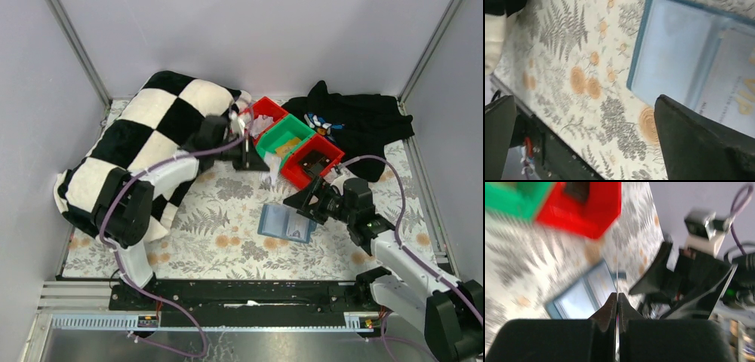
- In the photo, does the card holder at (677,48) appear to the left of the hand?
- no
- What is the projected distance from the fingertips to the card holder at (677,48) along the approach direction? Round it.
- 7cm
